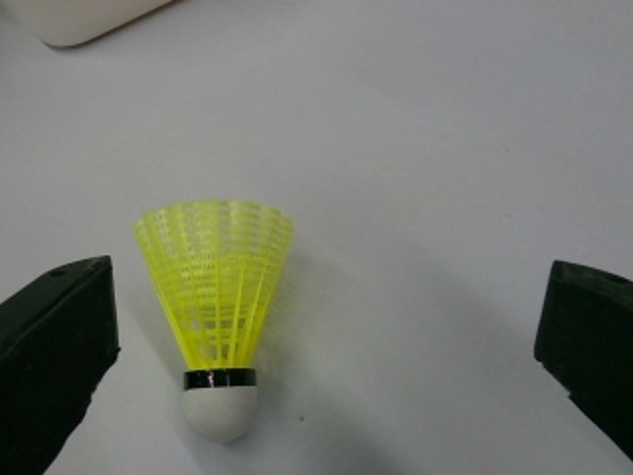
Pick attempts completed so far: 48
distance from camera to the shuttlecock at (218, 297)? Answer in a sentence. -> The image puts the shuttlecock at (218, 297) at a depth of 14.8 centimeters.
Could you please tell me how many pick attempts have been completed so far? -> 48 pick attempts
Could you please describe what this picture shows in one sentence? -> A yellow shuttlecock with a white tip and a black band lies on a pale surface between two dark gripper fingers, with part of a light-coloured object at the top left.
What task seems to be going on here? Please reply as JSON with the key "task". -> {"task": "possibly picking up the shuttlecock with the gripper"}
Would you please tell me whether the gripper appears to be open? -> Yes, the gripper's fingers are spread apart.
